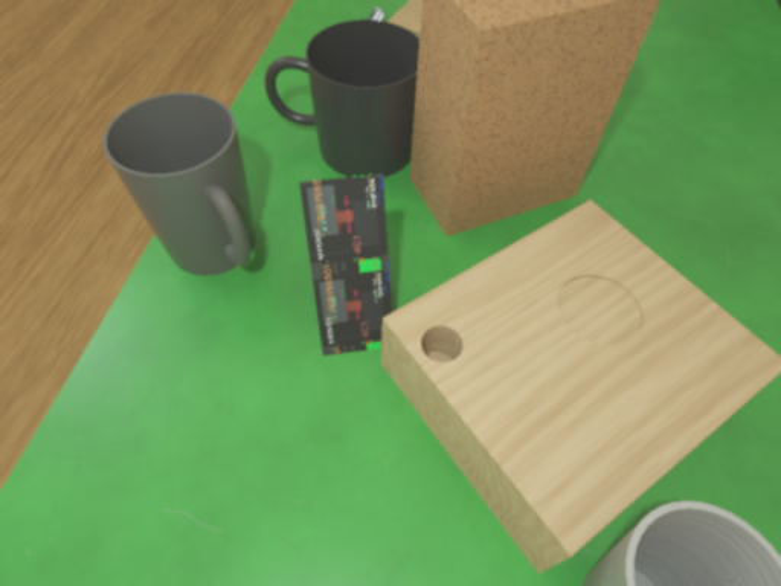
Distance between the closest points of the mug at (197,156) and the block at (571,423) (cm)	10.6
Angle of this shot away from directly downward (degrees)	34
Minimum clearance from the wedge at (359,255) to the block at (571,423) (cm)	0.6
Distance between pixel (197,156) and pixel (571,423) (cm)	31.8
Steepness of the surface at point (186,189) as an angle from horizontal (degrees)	88
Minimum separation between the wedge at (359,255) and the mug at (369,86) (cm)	10.5
